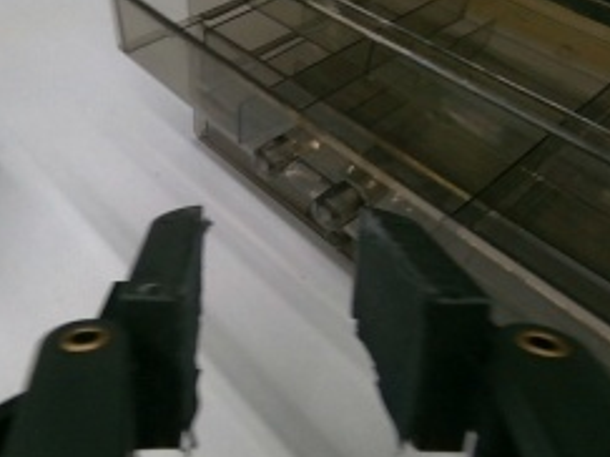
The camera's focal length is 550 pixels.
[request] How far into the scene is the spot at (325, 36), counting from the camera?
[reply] around 7.7 inches
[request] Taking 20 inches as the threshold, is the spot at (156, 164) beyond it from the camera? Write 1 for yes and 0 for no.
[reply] 0
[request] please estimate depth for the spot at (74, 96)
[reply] around 12.1 inches
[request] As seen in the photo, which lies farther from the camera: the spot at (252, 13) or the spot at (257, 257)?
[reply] the spot at (257, 257)
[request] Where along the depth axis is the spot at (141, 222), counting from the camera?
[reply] around 9.9 inches
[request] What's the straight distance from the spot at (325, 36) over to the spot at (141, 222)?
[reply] around 4.8 inches
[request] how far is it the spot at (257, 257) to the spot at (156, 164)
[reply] around 3.1 inches
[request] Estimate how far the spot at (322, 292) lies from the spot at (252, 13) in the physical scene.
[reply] around 4.7 inches
